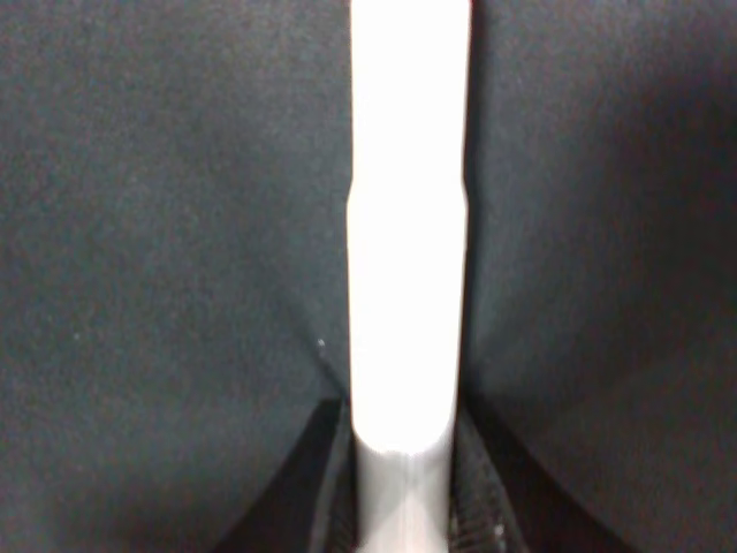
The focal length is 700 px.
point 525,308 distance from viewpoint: 4.4 inches.
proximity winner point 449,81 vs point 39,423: Point 449,81.
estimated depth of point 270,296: 4.2 inches.
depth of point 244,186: 3.9 inches.
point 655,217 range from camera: 4.2 inches.
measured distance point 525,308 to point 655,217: 0.9 inches.
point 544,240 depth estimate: 4.2 inches.
